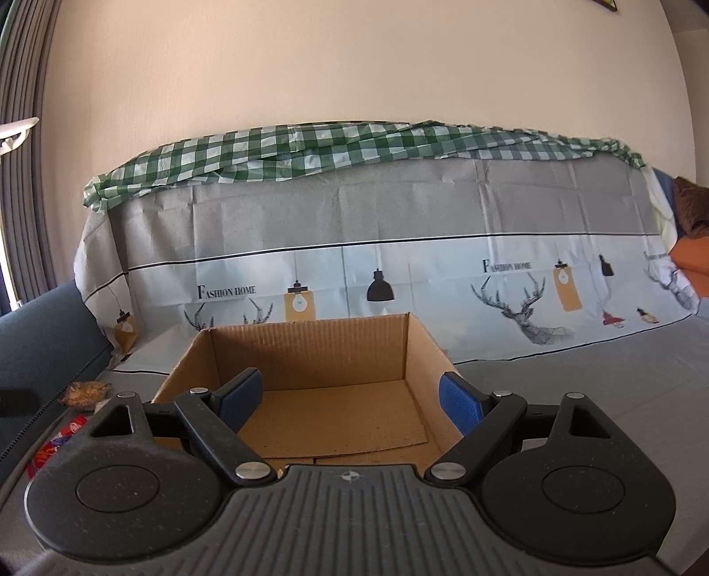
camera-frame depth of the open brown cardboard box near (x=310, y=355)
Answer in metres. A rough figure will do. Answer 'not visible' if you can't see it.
Depth: 0.44 metres.
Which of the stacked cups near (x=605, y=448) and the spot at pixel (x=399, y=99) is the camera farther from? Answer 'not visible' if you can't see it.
not visible
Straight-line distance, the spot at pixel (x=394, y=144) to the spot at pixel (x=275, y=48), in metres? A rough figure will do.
Just about 0.46 metres.
